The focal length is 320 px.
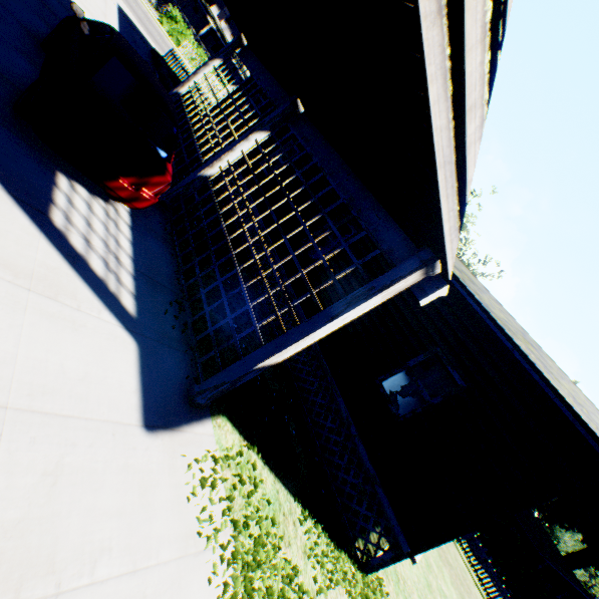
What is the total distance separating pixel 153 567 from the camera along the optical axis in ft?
9.16

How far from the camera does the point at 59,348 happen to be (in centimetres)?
313

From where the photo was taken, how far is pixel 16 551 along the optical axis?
209 centimetres

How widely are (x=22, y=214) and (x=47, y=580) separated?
3.52 metres

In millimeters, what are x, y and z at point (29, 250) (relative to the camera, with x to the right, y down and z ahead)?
(-2899, -530, 3446)

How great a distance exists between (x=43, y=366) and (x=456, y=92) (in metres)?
3.91

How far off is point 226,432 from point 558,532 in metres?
94.5

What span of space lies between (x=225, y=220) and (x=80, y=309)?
8.29 m

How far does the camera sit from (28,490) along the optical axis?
2318 millimetres

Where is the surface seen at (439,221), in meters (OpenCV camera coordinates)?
(1.29, -0.72, 2.96)

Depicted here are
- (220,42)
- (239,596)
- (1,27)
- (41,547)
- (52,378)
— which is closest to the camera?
(41,547)

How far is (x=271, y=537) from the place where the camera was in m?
4.38

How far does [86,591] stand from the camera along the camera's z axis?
230cm

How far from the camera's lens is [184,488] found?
3539 millimetres

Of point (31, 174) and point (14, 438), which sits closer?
point (14, 438)

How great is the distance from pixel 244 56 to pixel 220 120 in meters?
7.37

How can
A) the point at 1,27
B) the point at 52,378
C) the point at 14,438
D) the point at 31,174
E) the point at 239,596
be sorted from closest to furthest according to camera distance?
the point at 14,438, the point at 52,378, the point at 239,596, the point at 31,174, the point at 1,27

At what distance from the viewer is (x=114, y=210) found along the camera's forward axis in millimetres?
5376

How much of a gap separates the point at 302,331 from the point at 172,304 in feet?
8.00

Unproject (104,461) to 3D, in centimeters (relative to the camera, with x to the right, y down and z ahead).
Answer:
(-177, 147, 292)

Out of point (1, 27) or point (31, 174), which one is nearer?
point (31, 174)

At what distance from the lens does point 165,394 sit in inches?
160
